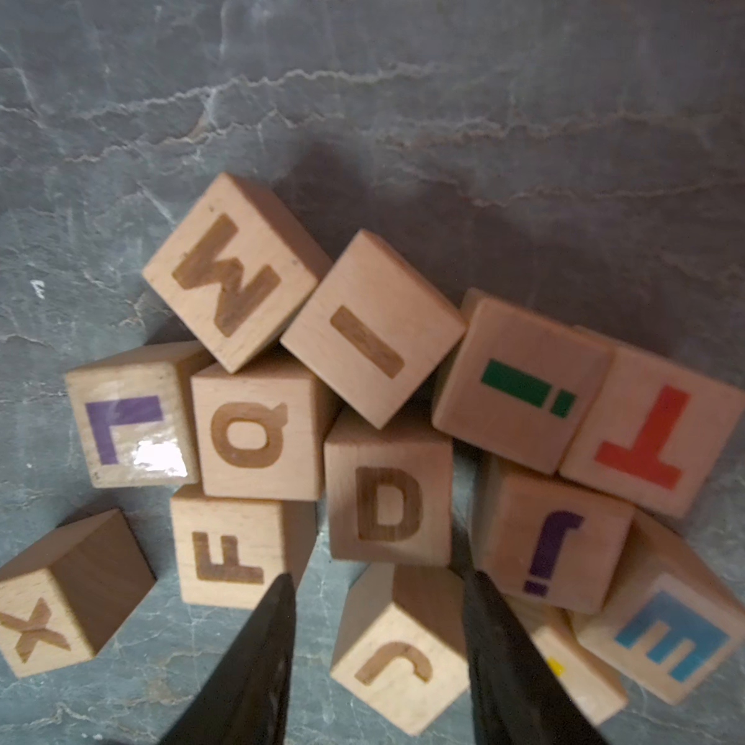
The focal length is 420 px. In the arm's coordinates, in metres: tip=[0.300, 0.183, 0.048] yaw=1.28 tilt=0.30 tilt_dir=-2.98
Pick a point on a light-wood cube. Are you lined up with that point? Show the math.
Light-wood cube: pixel (53, 603)
Going straight down, the gripper lands at: (383, 572)
Error right in the picture ≈ -0.096 m
Error up in the picture ≈ -0.018 m
Picture right, in the arm's axes = (cos(yaw), sin(yaw)) = (cos(1.28), sin(1.28)) = (0.287, 0.958)
Picture up, in the arm's axes = (-sin(yaw), cos(yaw)) = (-0.958, 0.287)
Move = error right × picture right + error up × picture up = -0.096 × (0.287, 0.958) + (-0.018) × (-0.958, 0.287) = (-0.010, -0.097) m
New position = tip + move = (0.300, 0.183) + (-0.010, -0.097) = (0.290, 0.086) m
Length of the move = √((-0.010)² + (-0.097)²) = 0.098 m
Lined up (within 0.02 m)? 0.098 ≥ 0.02, so no
